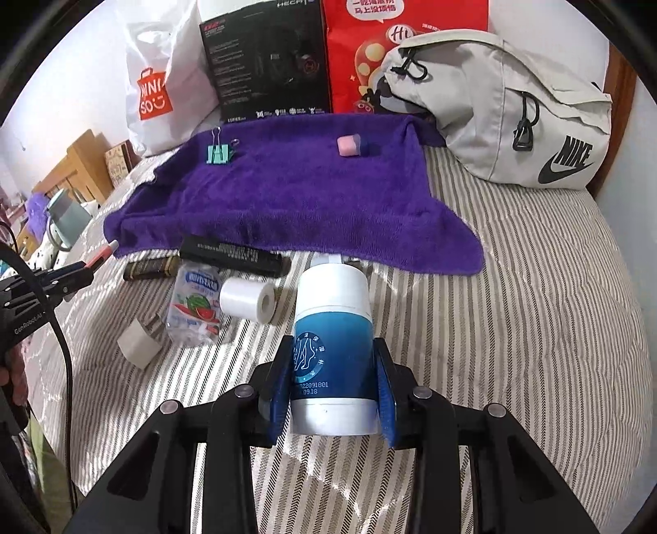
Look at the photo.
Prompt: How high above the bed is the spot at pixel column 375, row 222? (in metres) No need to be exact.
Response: 0.04

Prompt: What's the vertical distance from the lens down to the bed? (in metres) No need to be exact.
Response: 0.16

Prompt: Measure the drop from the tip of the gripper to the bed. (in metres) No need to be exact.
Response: 0.03

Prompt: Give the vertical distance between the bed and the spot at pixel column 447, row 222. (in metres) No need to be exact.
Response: 0.03

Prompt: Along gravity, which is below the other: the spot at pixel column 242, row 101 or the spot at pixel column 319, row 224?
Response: spot at pixel column 319, row 224

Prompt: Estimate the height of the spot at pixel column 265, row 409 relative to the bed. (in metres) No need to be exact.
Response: 0.08

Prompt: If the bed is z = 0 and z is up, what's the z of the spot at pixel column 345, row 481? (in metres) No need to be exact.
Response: 0.00

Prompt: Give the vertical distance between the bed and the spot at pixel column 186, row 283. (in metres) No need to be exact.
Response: 0.03

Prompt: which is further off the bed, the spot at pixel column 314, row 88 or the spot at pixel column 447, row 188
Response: spot at pixel column 314, row 88

